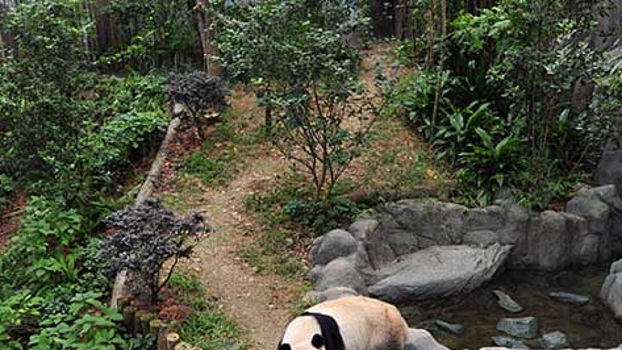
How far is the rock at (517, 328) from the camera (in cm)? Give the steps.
Opposite edges: (496, 328), (538, 328)
Physical size ≈ 33.9 cm
Size in the image = 538 - 496 = 42 px
Focal length ≈ 670 px
Distance = focal length × physical size / size in the image = 670 × 33.9 / 42 = 540.8 cm
